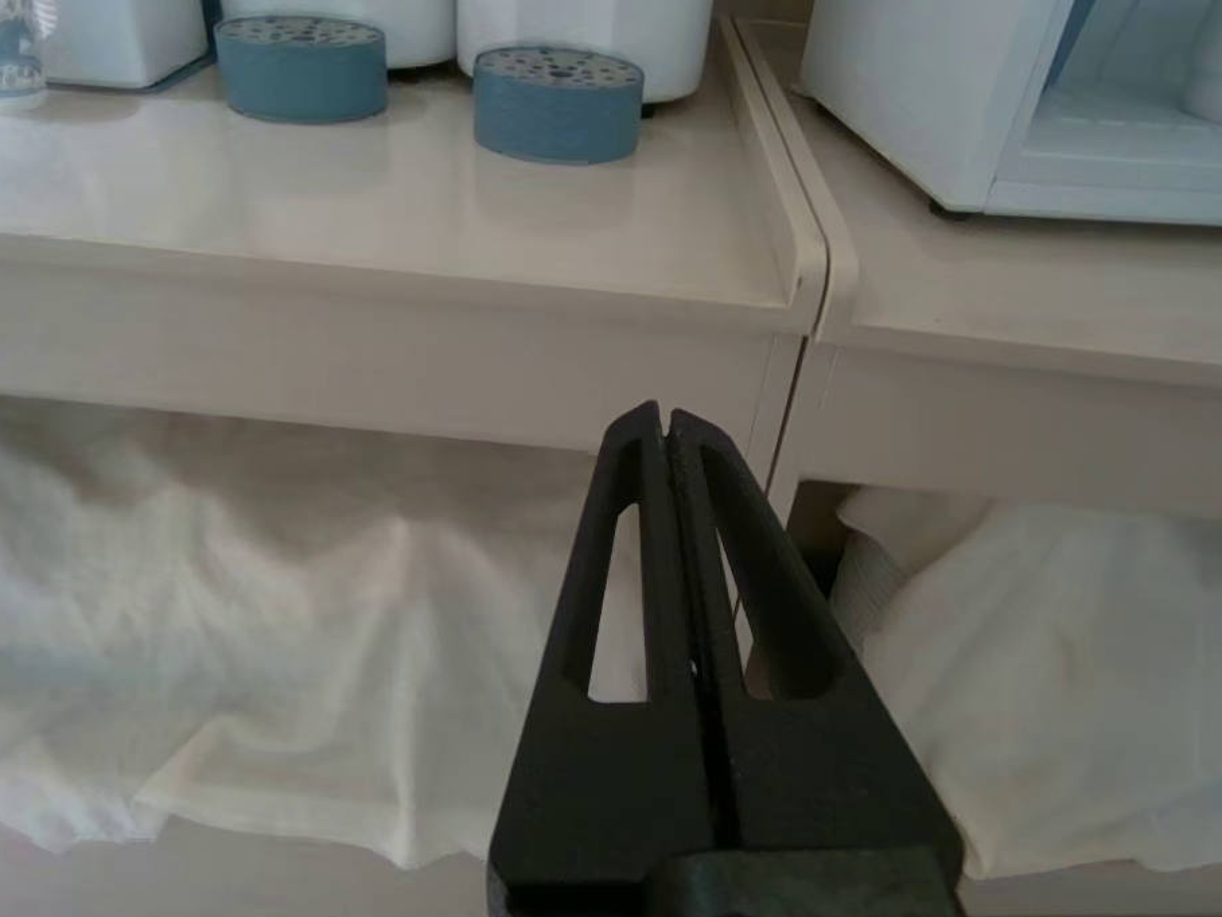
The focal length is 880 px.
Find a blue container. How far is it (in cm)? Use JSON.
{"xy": [298, 61], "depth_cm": 60.4}
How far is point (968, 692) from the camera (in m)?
0.735
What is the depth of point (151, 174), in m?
0.524
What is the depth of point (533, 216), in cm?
51.3
